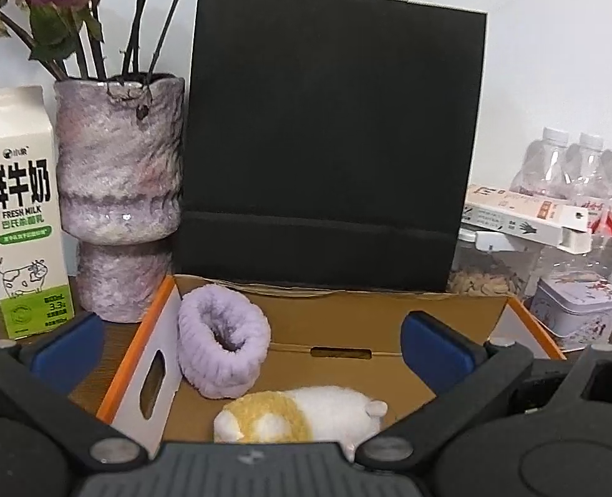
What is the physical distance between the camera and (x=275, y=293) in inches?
16.49

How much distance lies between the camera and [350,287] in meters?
0.439

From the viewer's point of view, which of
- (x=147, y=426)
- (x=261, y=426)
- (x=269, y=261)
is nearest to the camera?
(x=261, y=426)

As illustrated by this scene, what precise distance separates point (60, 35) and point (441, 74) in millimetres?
333

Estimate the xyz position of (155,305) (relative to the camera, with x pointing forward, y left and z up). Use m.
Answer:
(0.357, 0.119, -0.047)

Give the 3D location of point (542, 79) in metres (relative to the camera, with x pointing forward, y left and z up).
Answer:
(0.486, -0.292, 0.194)

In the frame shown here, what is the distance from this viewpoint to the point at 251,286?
41.6 cm

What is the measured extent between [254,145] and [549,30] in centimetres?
38.8

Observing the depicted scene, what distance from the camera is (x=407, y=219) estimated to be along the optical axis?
1.370 ft

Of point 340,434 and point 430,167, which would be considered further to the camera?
point 430,167

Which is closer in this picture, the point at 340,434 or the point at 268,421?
the point at 268,421

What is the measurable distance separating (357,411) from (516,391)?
0.784 ft

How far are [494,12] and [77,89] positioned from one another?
44.7cm

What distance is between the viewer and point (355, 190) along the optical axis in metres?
0.408

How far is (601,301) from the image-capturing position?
451mm

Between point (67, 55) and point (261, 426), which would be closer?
point (261, 426)

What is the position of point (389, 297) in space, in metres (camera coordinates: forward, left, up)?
(0.423, -0.077, -0.045)

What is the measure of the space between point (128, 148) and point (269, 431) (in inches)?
10.05

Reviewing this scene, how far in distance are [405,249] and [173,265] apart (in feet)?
0.730

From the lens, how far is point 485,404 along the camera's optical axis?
7.7 centimetres

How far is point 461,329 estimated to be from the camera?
442mm

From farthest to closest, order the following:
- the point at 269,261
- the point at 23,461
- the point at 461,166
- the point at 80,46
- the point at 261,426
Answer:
the point at 269,261
the point at 461,166
the point at 80,46
the point at 261,426
the point at 23,461

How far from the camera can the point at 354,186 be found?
0.406 meters
